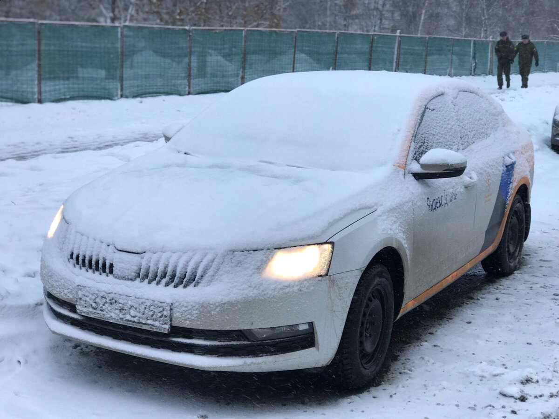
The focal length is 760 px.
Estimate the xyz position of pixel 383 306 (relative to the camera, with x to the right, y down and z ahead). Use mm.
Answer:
(549, 514, 4031)

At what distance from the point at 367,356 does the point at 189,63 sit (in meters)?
16.7

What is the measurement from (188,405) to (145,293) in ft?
2.08

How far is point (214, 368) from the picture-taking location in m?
3.43

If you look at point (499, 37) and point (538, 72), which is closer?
point (538, 72)

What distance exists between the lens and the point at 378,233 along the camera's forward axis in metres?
3.86

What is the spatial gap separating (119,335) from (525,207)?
404 cm

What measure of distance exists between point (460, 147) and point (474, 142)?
292mm

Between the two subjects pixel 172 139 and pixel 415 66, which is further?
pixel 415 66

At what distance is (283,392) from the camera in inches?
153

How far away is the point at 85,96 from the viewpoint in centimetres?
1733

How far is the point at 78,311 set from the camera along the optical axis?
3637 mm

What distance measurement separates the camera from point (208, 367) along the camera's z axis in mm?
3428

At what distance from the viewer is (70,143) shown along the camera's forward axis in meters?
11.6

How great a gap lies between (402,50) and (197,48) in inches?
405

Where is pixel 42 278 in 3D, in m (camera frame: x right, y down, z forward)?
(-1.21, 0.35, 3.89)

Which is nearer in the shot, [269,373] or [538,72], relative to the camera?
[269,373]

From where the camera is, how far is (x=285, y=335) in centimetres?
351

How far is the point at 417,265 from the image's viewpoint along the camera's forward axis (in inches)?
170

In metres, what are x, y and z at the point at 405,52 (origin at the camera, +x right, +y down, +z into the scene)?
(4.61, -5.71, 27.75)

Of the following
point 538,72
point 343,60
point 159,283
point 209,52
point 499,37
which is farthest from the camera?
point 499,37

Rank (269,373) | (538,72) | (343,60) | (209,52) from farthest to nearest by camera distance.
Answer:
(538,72) > (343,60) > (209,52) > (269,373)

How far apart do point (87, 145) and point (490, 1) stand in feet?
176
